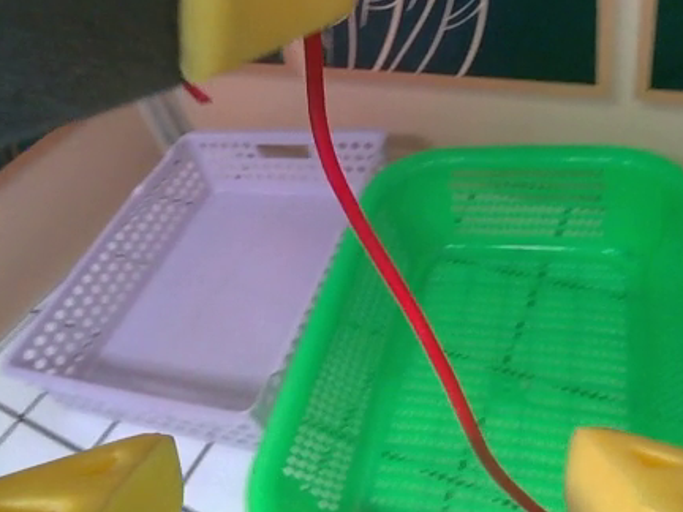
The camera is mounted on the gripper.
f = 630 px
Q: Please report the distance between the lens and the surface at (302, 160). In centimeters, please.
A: Maybe 68.9 centimeters.
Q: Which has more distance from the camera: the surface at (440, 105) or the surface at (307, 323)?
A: The surface at (440, 105), I'd say.
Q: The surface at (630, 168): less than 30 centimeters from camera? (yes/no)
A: no
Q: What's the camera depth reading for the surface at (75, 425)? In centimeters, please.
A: 57.4 centimeters.
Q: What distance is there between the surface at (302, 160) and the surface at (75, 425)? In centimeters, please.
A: It comes to 34.6 centimeters.
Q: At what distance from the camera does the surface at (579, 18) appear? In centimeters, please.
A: 50.9 centimeters or so.
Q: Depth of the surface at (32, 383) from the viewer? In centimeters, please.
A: 51.8 centimeters.
